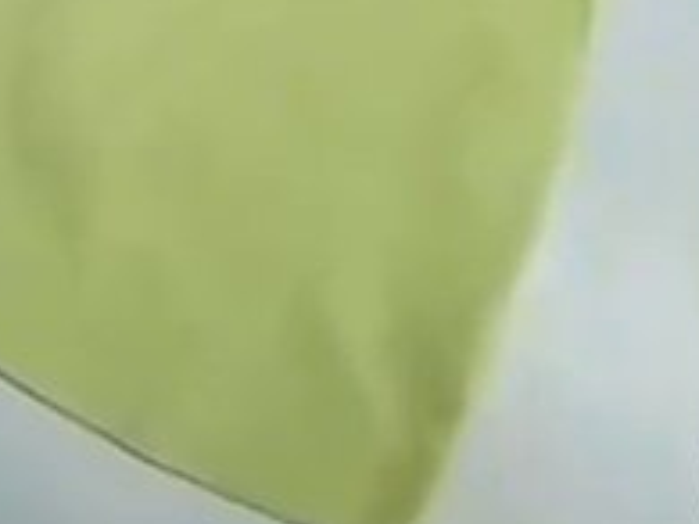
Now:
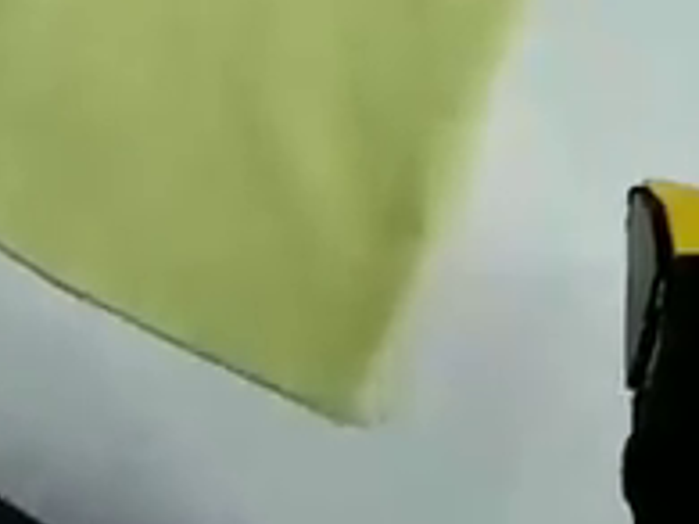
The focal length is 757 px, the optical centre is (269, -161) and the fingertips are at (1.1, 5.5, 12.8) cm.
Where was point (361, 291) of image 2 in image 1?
[402, 456]
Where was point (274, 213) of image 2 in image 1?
[323, 391]
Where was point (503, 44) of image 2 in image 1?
[530, 258]
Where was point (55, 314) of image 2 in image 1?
[127, 477]
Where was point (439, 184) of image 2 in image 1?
[472, 368]
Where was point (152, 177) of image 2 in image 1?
[214, 365]
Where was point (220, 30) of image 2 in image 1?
[274, 245]
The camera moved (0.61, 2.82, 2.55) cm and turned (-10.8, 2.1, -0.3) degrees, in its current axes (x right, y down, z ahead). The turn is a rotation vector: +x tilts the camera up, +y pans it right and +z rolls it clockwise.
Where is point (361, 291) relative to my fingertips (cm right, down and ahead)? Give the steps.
Same point in image 1: (402, 456)
Lens distortion: too large to triangulate
Depth: about 13.3 cm
Right of the camera: about 1.9 cm
Down from the camera: about 9.2 cm
From the fingertips = (right, down, depth) - fingertips = (1.9, 9.2, 13.3) - (1.1, 5.5, 12.8) = (0.8, 3.7, 0.5) cm
Between the fingers? no
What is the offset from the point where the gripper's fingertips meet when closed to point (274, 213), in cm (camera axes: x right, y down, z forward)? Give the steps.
Same point in image 1: (323, 391)
Lens distortion: too large to triangulate
Depth: about 14.6 cm
Right of the camera: about 0.1 cm
Down from the camera: about 7.9 cm
From the fingertips = (right, down, depth) - fingertips = (0.1, 7.9, 14.6) - (1.1, 5.5, 12.8) = (-1.0, 2.4, 1.8) cm
Between the fingers? no
